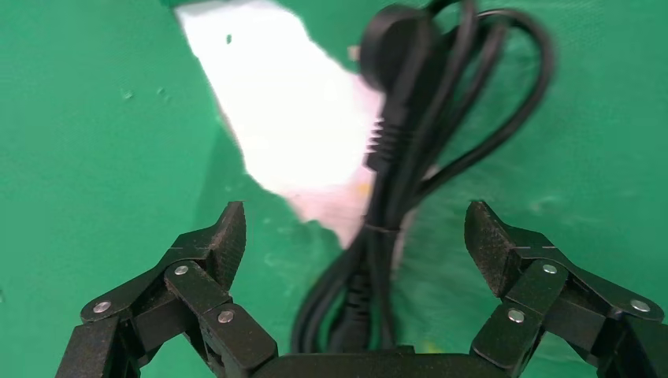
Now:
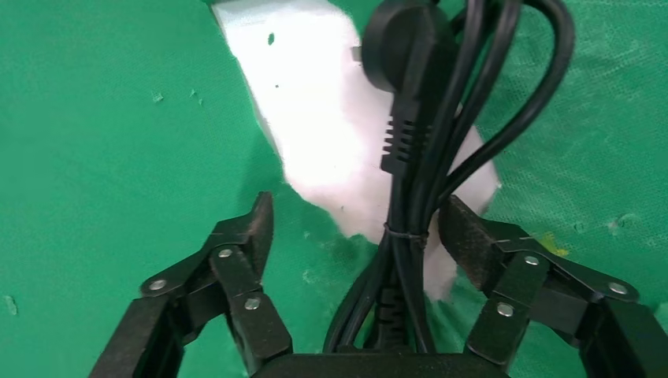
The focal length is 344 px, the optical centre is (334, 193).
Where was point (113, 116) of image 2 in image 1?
[83, 113]
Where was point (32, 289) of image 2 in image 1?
[11, 280]
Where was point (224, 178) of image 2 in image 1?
[189, 170]
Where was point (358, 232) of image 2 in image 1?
[313, 218]
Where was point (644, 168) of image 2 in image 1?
[559, 154]
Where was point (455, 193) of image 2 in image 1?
hidden
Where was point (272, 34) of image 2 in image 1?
[229, 34]
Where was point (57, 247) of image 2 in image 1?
[34, 239]
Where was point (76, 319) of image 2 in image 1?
[54, 307]
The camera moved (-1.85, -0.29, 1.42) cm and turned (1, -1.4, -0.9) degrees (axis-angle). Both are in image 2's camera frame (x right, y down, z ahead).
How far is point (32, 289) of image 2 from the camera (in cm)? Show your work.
In image 1: (11, 280)
Lens distortion: small
With the camera's turn undone = (11, 280) rotated by (-1, 1.4, 0.9) degrees = (24, 279)
Shift in y = 279 − 289 = -10 px
Pixels from centre = 279 − 193 = 86 px
Depth = (focal length × move down − pixels from centre × move ahead) ÷ shift = (344 × (-0.29) − 86 × 1.42) ÷ (-10) = (-99.76 − 122.12) ÷ (-10) = -221.88 ÷ (-10) = 22.2 cm
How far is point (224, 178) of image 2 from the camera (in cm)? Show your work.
In image 1: (189, 170)
Lens distortion: small
With the camera's turn undone = (189, 170) rotated by (-1, 1.4, 0.9) degrees = (199, 174)
Shift in x = 199 − 224 = -25 px
Pixels from centre = 199 − 334 = -135 px
Depth = (focal length × move right − pixels from centre × move ahead) ÷ shift = (344 × (-1.85) − (-135) × 1.42) ÷ (-25) = (-636.4 − (-191.7)) ÷ (-25) = -444.7 ÷ (-25) = 17.8 cm
